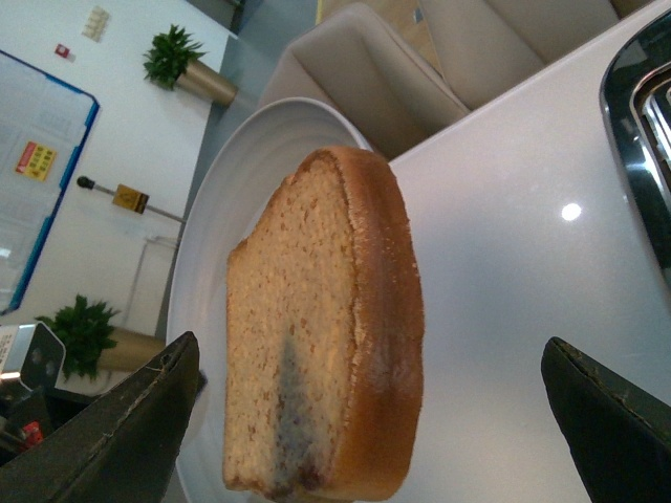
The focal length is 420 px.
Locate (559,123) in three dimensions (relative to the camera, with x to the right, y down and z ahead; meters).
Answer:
(0.268, -0.159, 0.495)

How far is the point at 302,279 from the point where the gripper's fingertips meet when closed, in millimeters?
39

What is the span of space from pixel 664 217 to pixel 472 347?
0.305m

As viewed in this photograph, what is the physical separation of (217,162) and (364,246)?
186 mm

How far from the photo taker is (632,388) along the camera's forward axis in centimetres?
8.1

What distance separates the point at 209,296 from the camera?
28.0 cm

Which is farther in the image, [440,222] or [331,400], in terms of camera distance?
[440,222]

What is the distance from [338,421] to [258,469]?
2.53 inches

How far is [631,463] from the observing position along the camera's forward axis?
2.93 inches

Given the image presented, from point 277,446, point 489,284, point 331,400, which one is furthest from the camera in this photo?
point 489,284

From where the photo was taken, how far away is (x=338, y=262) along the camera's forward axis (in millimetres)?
108

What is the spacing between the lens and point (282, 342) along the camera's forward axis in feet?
0.447

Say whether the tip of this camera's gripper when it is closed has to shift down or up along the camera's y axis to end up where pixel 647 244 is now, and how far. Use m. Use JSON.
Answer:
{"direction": "up", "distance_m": 0.028}

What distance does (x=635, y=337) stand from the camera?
363mm

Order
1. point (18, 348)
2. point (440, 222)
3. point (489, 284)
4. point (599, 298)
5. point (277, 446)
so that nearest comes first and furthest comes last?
1. point (277, 446)
2. point (18, 348)
3. point (599, 298)
4. point (489, 284)
5. point (440, 222)

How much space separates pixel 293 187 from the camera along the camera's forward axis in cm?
16.0

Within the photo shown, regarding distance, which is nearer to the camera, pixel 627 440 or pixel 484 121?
pixel 627 440

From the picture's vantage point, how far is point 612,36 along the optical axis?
481 mm

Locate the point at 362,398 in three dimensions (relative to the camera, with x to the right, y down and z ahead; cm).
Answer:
(0.6, 3.1, 8.9)

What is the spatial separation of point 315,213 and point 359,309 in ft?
0.149

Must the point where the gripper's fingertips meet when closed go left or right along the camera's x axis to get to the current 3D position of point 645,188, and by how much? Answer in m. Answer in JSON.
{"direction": "right", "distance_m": 0.155}

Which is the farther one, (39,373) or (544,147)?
(544,147)

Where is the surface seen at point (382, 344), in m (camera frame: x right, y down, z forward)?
(0.010, 0.019, 0.091)

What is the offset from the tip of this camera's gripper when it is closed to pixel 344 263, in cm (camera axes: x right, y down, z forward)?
(-0.6, -2.1, 0.4)

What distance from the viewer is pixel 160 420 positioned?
0.081m

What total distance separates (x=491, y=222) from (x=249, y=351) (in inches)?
16.75

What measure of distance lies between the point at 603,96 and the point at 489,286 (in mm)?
275
